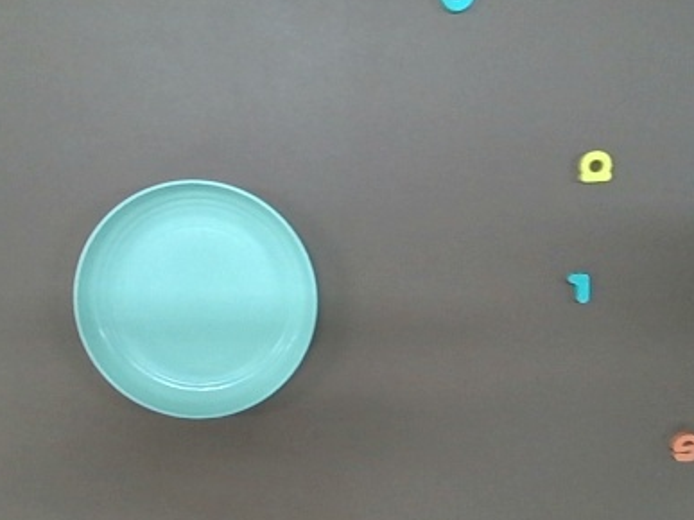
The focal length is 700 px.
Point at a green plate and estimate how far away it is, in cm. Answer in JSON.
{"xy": [196, 284], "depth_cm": 58.3}
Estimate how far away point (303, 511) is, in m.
0.621
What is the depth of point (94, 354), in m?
0.574
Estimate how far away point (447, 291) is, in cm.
58.7
